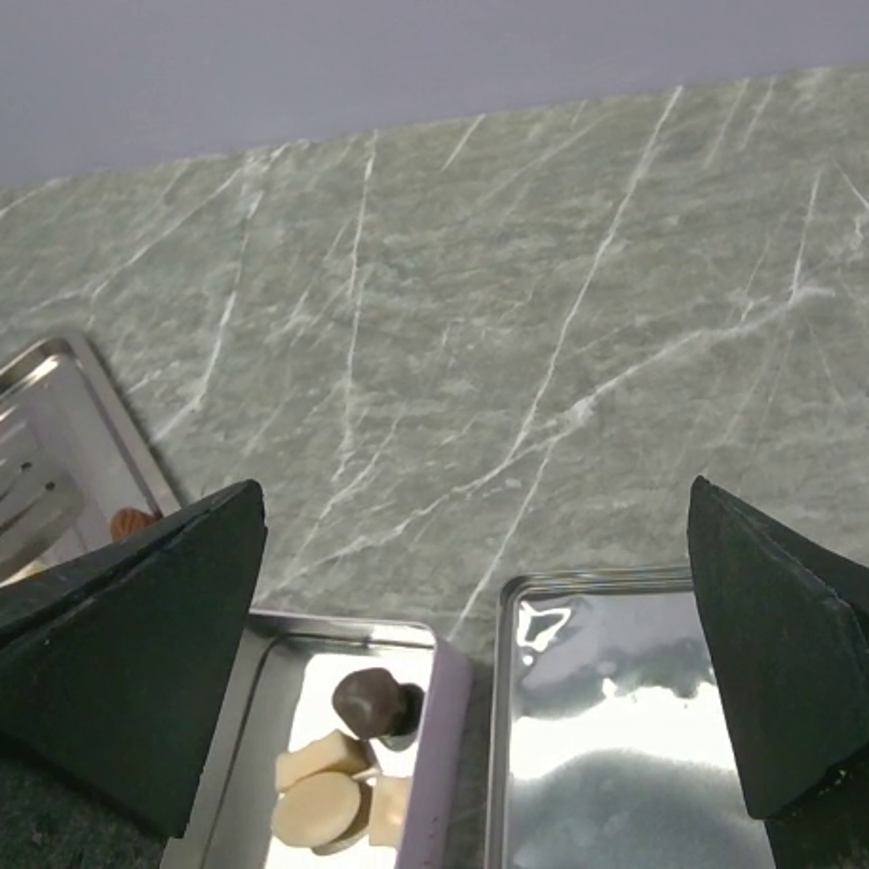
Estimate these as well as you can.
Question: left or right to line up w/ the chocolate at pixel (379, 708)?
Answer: Going by the photo, left.

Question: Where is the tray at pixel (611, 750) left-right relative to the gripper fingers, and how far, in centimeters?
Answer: About 5.3 cm to the right.

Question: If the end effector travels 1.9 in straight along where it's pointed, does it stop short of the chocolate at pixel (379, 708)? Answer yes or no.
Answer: no

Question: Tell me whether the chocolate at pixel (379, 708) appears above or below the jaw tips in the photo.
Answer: In the photo, the chocolate at pixel (379, 708) is below the jaw tips.

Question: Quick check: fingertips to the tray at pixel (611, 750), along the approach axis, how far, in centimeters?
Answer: About 1.0 cm, forward only.

